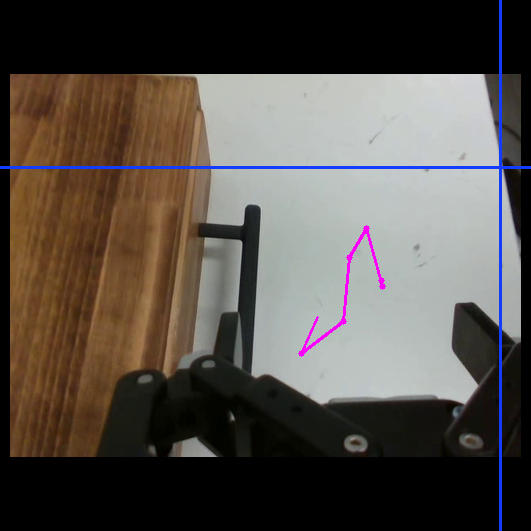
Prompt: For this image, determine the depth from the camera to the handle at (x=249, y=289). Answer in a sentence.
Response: The handle at (x=249, y=289) appears at a camera distance of 41.5 cm.

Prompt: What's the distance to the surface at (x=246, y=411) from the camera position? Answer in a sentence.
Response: In camera coordinates, the surface at (x=246, y=411) has a depth of 11.5 cm.

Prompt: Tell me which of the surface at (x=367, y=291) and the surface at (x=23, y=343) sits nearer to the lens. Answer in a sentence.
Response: Of the surface at (x=23, y=343) and the surface at (x=367, y=291), the one nearer the lens is the surface at (x=23, y=343).

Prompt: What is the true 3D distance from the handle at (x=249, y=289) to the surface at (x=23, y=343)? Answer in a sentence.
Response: From the handle at (x=249, y=289) to the surface at (x=23, y=343) it is 17.6 cm.

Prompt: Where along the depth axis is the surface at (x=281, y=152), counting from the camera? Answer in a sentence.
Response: The scene depth at the surface at (x=281, y=152) is 55.1 cm.

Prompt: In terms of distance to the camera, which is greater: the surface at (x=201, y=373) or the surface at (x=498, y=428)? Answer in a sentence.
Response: When the surface at (x=201, y=373) and the surface at (x=498, y=428) are compared by camera distance, the farther is the surface at (x=201, y=373).

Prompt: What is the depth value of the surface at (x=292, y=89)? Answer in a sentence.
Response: From the viewpoint of this photo, the surface at (x=292, y=89) is 58.9 cm away.

